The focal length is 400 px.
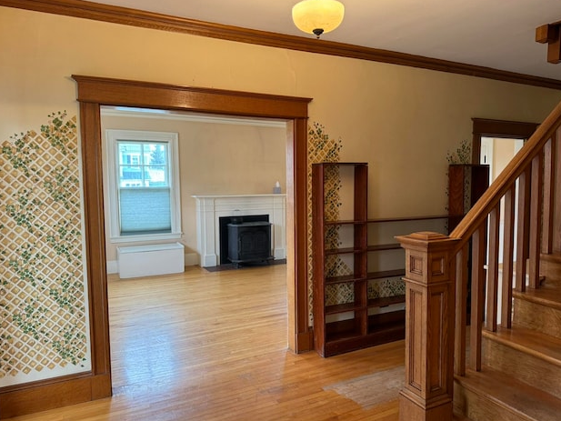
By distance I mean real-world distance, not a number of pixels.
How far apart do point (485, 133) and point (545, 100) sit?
117cm

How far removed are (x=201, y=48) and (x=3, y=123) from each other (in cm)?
147

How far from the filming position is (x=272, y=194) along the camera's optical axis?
791 cm

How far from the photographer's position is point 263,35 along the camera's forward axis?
3272 mm

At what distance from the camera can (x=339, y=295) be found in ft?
12.6

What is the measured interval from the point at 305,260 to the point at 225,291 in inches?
94.3

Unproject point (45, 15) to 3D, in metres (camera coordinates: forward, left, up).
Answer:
(2.64, 1.56, 1.29)

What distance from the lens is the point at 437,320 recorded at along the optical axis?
1.99 meters

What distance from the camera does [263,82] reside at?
3.35m

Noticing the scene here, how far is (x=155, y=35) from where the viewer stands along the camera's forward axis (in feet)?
9.71

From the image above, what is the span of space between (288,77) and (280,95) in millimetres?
186

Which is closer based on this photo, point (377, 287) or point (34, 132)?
point (34, 132)

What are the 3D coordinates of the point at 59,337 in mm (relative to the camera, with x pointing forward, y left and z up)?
(2767, 1542, -888)

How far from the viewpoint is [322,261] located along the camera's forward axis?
3.48m

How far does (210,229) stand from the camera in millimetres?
7251

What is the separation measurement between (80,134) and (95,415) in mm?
1908

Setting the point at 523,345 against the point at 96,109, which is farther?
the point at 96,109

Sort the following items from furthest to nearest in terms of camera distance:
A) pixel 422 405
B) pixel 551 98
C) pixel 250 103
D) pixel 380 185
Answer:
pixel 551 98 → pixel 380 185 → pixel 250 103 → pixel 422 405

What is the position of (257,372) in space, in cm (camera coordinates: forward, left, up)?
(323, 19, -132)

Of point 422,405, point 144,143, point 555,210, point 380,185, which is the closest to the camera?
point 422,405

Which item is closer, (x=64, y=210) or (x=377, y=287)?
(x=64, y=210)

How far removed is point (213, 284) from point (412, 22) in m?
4.43

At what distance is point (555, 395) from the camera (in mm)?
1912
